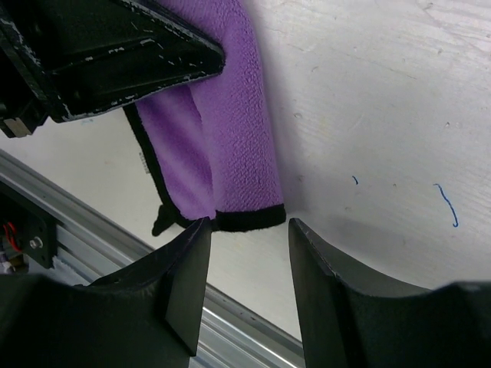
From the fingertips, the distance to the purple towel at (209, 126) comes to 5.6 centimetres.
